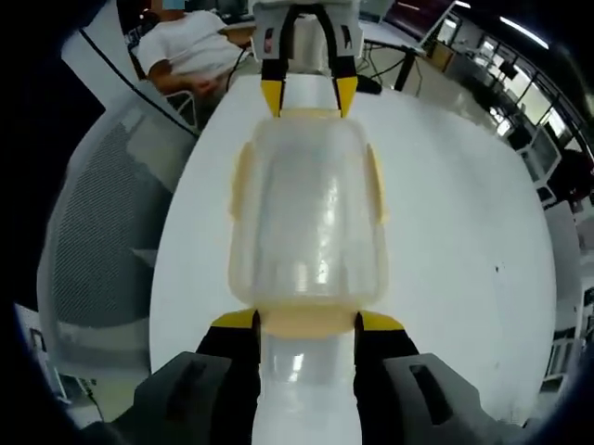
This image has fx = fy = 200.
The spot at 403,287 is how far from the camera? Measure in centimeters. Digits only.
22.4
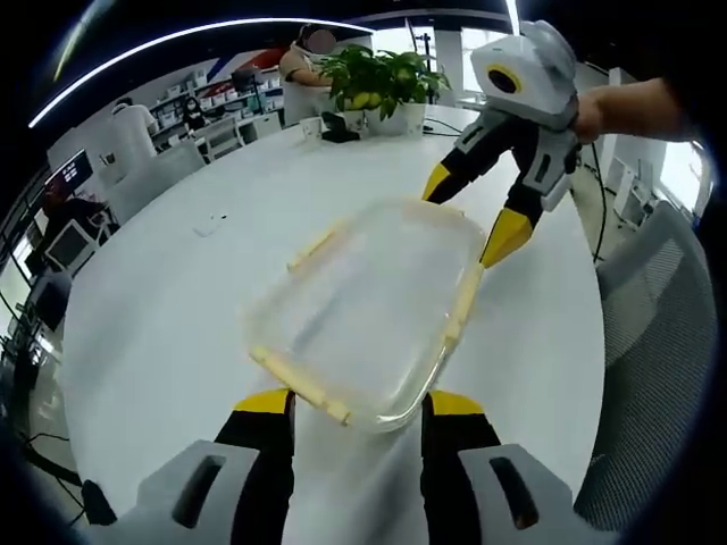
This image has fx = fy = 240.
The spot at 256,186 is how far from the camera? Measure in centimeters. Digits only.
45.8
